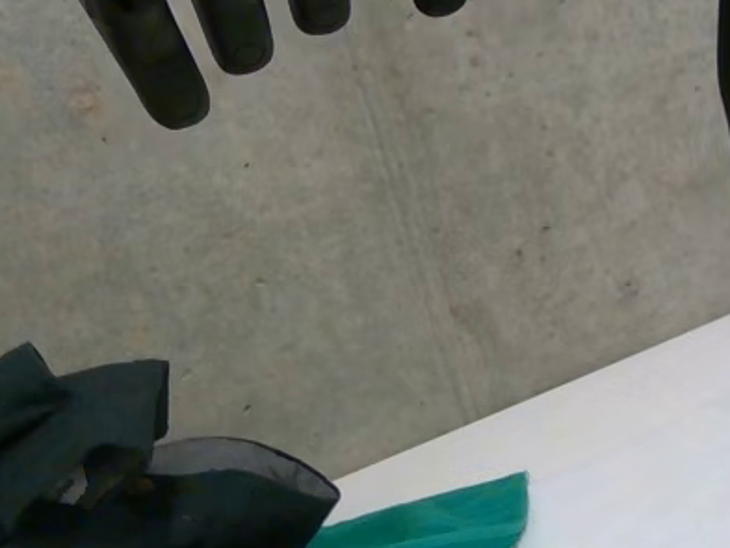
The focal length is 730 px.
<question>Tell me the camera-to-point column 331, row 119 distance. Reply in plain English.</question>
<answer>70.4 cm or so.</answer>
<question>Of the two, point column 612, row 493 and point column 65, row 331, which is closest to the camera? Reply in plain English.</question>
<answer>Point column 612, row 493, I think.</answer>
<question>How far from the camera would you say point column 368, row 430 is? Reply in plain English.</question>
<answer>Estimated at 74.0 cm.</answer>
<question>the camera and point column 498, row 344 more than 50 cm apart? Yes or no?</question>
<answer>yes</answer>
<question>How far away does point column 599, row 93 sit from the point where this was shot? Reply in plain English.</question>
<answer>The camera is 75.3 cm from point column 599, row 93.</answer>
